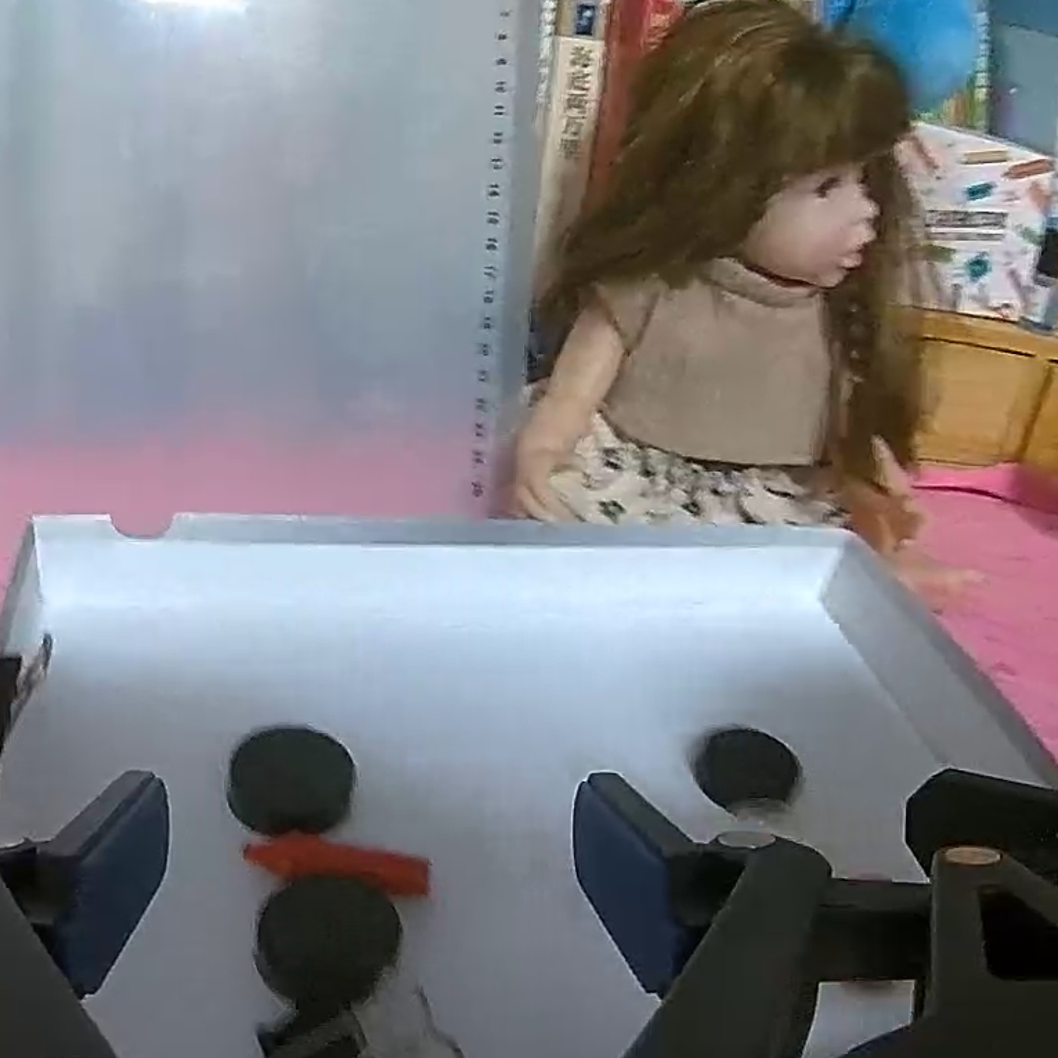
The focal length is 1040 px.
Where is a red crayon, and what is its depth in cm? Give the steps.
Location: (333, 863)
Opposite edges: (245, 848), (428, 877)
Size in pixels = √((428 − 245)² + (877 − 848)²) = 185 px
Physical size ≈ 4.5 cm
Distance = focal length × physical size ÷ size in pixels = 1040 × 4.5 ÷ 185 = 25.3 cm
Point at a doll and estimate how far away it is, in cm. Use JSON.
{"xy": [730, 280], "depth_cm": 37.2}
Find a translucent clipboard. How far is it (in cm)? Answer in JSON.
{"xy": [233, 129], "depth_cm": 35.3}
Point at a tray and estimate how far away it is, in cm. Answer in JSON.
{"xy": [910, 624], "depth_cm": 33.0}
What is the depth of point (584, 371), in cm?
39.7
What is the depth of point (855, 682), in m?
0.34
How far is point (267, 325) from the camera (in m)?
0.37
